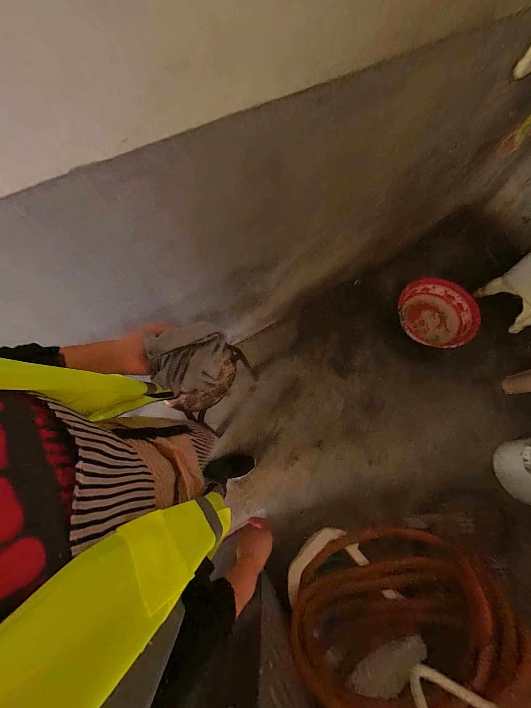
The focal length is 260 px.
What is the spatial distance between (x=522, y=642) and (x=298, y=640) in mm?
593

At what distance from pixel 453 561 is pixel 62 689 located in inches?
45.98

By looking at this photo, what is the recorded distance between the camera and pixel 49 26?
291 mm

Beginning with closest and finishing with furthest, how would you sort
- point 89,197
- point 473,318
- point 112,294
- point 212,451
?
1. point 89,197
2. point 112,294
3. point 212,451
4. point 473,318

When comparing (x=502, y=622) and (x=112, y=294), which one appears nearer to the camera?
(x=112, y=294)

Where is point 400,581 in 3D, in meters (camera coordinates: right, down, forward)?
(0.457, 0.770, 0.884)

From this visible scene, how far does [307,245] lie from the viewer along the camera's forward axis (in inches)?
34.56

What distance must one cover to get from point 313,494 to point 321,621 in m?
0.379

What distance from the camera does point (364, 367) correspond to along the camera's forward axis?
131.3 centimetres

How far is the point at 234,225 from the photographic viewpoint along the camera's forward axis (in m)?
0.720

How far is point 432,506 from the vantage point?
105.1 centimetres

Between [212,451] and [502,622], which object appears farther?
[212,451]

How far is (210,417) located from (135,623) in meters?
1.054

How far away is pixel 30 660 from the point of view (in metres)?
0.138

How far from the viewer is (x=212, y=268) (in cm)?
78.5

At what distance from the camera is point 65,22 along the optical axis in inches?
11.08

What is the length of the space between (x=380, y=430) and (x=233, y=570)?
97.0cm

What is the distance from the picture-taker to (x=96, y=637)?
16.6 cm

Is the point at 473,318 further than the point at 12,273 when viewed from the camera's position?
Yes

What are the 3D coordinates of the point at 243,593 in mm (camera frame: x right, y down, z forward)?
(-33, 361, 394)

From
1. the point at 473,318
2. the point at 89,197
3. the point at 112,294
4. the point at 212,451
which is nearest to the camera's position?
the point at 89,197

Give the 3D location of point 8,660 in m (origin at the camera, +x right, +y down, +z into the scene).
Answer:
(-0.129, 0.154, 0.131)

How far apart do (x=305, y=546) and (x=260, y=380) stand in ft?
2.243
